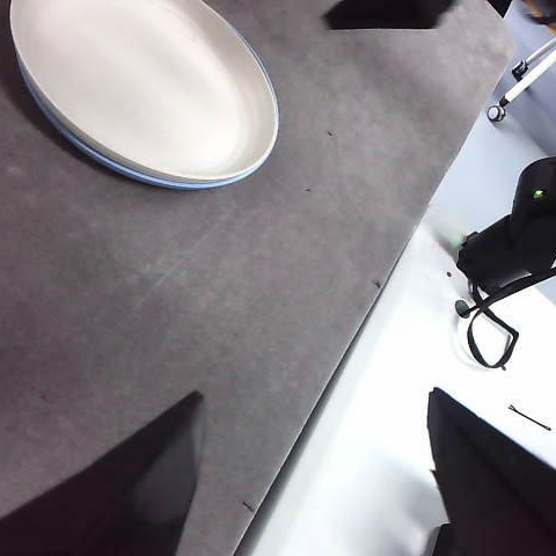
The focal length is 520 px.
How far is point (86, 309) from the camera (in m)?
0.33
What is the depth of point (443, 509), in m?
0.41
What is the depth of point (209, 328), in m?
0.37
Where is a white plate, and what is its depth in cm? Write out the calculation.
Pixel: (147, 87)
Edge pixels: (31, 94), (275, 94)
Span in pixels = 275 − 31 = 244 px
True span ≈ 19.6 cm
Depth = focal length × true span / span in pixels = 520 × 19.6 / 244 = 41.8 cm
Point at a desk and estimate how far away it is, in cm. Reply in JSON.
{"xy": [114, 326], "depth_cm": 33.6}
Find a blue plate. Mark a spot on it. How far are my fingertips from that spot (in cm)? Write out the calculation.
Where the fingertips would meet: at (322, 405), depth ≈ 12.3 cm
Blue plate: at (188, 182), depth ≈ 39.1 cm
Ahead = object depth − fingertip depth = 39.1 − 12.3 = 26.8 cm
Right of the fingertips ≈ -9.7 cm
Down from the fingertips ≈ -10.1 cm
Distance = √(ahead² + right² + down²) = √(26.8² + (-9.7)² + (-10.1)²) = 30.2 cm
